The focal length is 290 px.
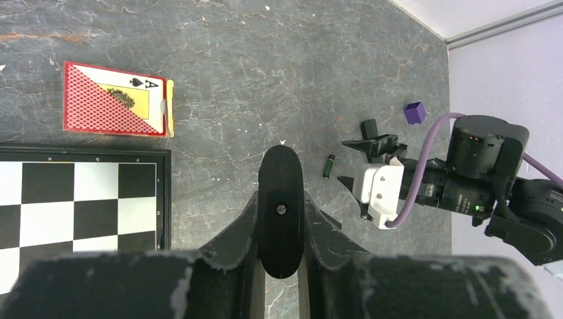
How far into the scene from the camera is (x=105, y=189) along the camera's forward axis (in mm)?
276

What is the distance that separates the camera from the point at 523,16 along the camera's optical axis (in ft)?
2.354

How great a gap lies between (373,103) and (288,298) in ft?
1.312

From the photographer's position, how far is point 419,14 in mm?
714

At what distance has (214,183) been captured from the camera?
0.367 metres

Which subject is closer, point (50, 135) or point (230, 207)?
point (50, 135)

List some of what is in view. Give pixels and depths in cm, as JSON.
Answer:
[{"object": "black bar", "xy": [369, 129], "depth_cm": 55.7}]

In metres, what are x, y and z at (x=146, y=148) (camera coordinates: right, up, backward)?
(-0.155, 0.013, -0.317)

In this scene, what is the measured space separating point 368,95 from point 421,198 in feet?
0.918

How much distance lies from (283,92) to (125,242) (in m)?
0.290

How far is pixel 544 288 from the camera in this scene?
2.186 ft

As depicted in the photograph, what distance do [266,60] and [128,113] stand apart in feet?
0.697

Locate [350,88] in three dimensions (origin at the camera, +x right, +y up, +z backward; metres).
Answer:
(0.123, 0.137, -0.543)

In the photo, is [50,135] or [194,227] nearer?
[50,135]

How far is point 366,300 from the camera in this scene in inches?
1.27

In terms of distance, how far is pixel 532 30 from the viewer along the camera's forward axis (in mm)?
716

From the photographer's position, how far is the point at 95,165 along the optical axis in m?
0.272
